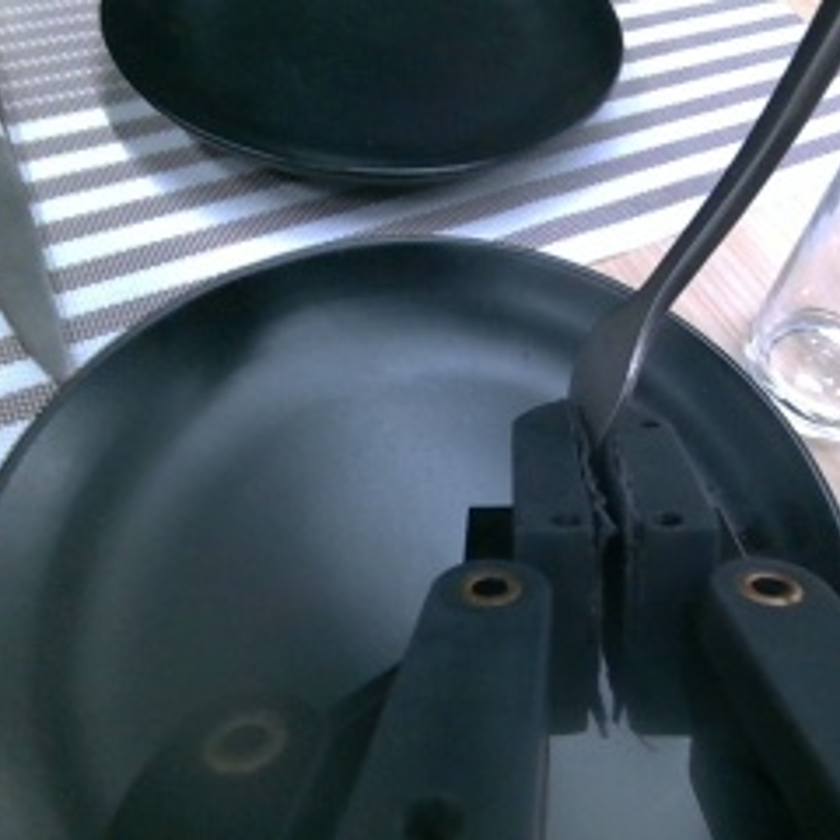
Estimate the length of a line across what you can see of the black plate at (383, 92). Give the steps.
True size ~ 17.6 cm
Edges: (141, 91), (607, 91)
Apparent size = 607 - 141 = 466 px
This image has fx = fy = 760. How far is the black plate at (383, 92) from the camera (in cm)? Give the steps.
Depth = focal length * true size / apparent size = 760 * 17.6 / 466 = 28.7 cm
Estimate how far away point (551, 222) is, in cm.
29.9
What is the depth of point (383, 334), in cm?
23.2
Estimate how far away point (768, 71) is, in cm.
38.0
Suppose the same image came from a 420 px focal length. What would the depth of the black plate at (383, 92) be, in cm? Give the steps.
Depth = focal length * true size / apparent size = 420 * 17.6 / 466 = 15.9 cm
